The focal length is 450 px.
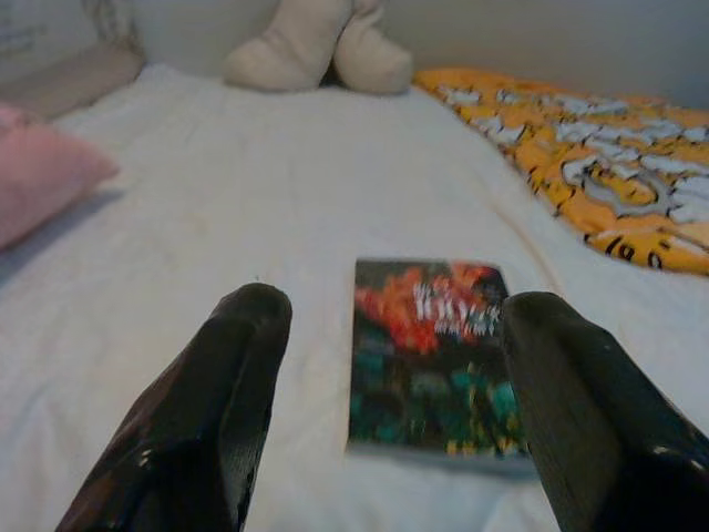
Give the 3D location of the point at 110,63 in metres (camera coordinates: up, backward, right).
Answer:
(0.464, -1.010, -0.553)

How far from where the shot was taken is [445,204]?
0.606m

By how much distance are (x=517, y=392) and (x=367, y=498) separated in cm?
20.4

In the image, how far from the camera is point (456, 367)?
0.341 metres

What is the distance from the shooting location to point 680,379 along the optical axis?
1.171 feet

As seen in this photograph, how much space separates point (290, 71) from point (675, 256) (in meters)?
0.887

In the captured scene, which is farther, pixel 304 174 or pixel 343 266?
pixel 304 174

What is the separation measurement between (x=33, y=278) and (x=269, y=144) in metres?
0.441

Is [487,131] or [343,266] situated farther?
[487,131]

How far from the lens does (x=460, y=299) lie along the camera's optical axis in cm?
40.2

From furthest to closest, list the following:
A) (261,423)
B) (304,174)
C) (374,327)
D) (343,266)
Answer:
(304,174) > (343,266) > (374,327) > (261,423)

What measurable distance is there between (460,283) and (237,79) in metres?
0.877

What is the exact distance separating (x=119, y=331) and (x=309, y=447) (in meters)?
0.179

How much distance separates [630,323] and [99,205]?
56.2cm

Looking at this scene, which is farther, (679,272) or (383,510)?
(679,272)

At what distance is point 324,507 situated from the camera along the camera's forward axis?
0.262 meters

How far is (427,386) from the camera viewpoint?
0.326 m

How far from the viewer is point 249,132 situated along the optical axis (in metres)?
0.790

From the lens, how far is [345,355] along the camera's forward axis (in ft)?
1.130

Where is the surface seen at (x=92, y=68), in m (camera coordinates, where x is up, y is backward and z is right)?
(0.422, -0.939, -0.551)

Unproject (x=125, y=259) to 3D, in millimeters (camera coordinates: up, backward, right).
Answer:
(10, -430, -219)

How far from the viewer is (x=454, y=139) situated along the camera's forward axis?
85.5 centimetres

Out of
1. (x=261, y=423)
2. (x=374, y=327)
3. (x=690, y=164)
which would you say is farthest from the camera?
(x=690, y=164)
